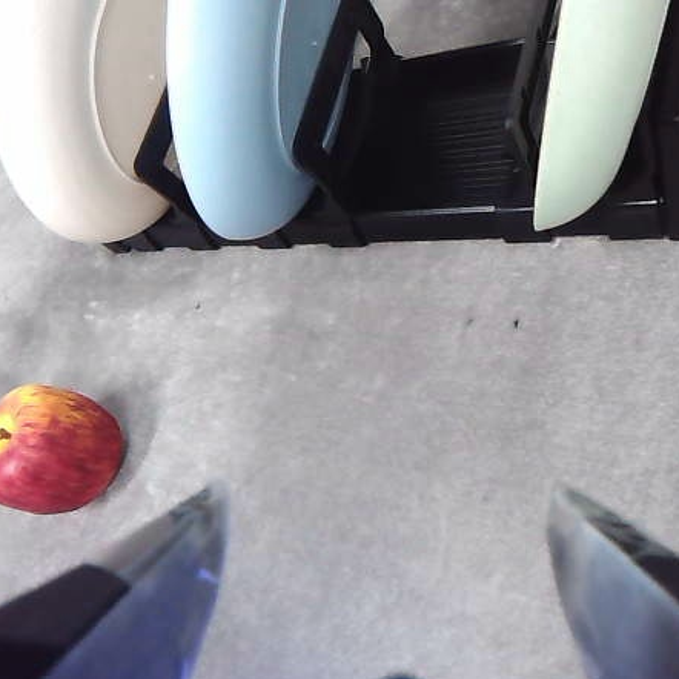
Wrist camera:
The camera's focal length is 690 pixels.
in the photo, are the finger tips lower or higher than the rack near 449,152 Lower
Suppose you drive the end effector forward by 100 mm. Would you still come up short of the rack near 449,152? Yep
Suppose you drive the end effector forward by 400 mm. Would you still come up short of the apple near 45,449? Nope
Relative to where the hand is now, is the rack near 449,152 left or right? Right
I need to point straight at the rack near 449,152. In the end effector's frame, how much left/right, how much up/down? Right: 33 mm, up: 44 mm
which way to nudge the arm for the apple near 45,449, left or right Left
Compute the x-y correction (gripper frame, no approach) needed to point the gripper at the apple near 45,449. Left: 184 mm, down: 104 mm
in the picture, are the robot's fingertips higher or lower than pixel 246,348 Lower
